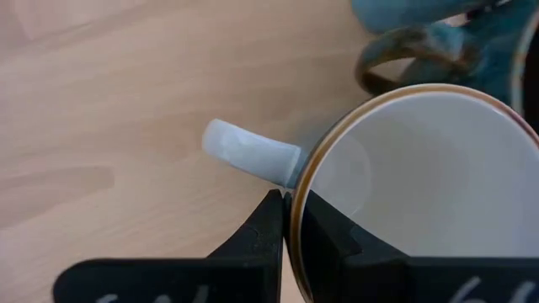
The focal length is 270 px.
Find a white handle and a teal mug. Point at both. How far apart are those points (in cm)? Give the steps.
White handle: at (264, 156), depth ≈ 10.3 cm
Teal mug: at (472, 55), depth ≈ 10.9 cm
Gap in the image plane ≈ 9.3 cm
Depth gap = 10.9 - 10.3 = 0.6 cm
Total distance = √(gap in the image plane² + depth gap²) = √(9.3² + 0.6²) = 9.3 cm
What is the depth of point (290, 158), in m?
0.103
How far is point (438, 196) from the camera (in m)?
0.114
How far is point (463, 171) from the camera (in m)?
0.107
